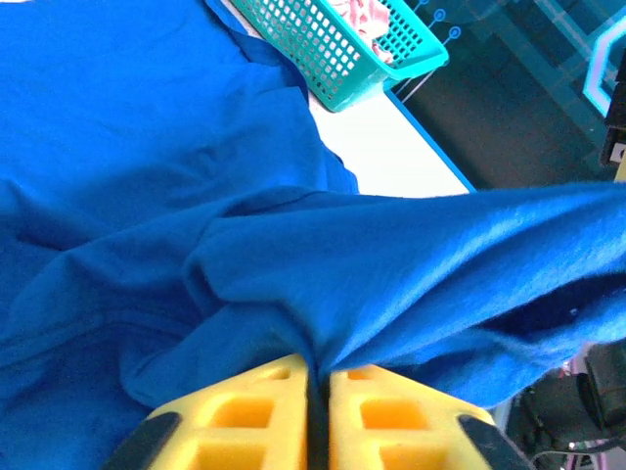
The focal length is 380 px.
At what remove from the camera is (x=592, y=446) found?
0.40 metres

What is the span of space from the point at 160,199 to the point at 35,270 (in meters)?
0.10

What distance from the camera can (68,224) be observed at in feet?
0.75

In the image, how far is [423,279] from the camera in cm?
7.3

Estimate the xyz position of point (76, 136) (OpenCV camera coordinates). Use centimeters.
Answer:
(-17.8, -7.4, 28.4)

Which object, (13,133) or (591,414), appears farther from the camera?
(591,414)

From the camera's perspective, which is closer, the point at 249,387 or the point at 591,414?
the point at 249,387

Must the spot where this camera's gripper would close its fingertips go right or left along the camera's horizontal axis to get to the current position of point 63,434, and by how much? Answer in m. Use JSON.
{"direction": "left", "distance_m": 0.125}

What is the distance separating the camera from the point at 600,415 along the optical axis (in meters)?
0.36

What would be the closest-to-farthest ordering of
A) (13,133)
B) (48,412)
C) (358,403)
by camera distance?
(358,403) → (48,412) → (13,133)

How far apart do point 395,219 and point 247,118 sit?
0.33 metres

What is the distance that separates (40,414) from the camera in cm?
18.6

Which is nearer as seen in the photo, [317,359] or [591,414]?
[317,359]

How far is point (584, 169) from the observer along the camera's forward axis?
0.57 meters

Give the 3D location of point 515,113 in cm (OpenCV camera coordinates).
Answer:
(32.0, -19.1, 59.4)

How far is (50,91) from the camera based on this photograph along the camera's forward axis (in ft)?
0.95

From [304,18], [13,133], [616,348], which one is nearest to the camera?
[13,133]

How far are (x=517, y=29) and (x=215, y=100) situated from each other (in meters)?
0.46

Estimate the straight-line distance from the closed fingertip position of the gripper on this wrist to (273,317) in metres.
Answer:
0.02

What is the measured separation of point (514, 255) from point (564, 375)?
1.480 ft

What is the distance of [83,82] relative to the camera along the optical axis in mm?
311

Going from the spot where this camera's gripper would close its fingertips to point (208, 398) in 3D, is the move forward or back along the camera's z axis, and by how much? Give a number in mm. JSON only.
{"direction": "back", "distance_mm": 24}

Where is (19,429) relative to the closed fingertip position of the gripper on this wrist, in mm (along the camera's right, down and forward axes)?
(-140, 58, 85)

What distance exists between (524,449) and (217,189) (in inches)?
15.90

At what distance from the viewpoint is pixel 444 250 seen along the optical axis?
0.239 feet

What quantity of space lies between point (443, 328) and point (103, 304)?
18.9 cm

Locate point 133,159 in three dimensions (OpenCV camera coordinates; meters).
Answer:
(-0.142, -0.060, 0.300)
